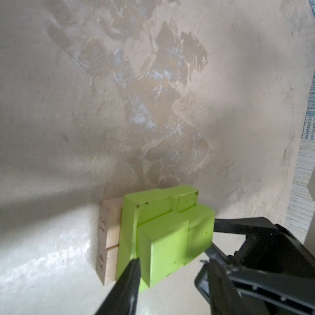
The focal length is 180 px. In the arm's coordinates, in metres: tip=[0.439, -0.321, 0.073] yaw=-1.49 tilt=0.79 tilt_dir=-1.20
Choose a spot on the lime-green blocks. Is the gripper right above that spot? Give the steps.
Lime-green blocks: at (164, 234)
Going straight down, the gripper lands at: (161, 244)
Offset right in the picture ≈ 0.002 m
Offset up in the picture ≈ 0.004 m
Picture right, in the arm's axes = (cos(yaw), sin(yaw)) = (cos(-1.49), sin(-1.49)) = (0.081, -0.997)
Picture up, in the arm's axes = (-sin(yaw), cos(yaw)) = (0.997, 0.081)
Move = offset right * picture right + offset up * picture up = 0.002 * (0.081, -0.997) + 0.004 * (0.997, 0.081) = (0.004, -0.002) m
New position = tip + move = (0.439, -0.321) + (0.004, -0.002) = (0.443, -0.323) m
Length of the move = sqrt(0.004^2 + (-0.002)^2) = 0.004 m
Lined up (within 0.02 m)? 0.004 < 0.02, so yes
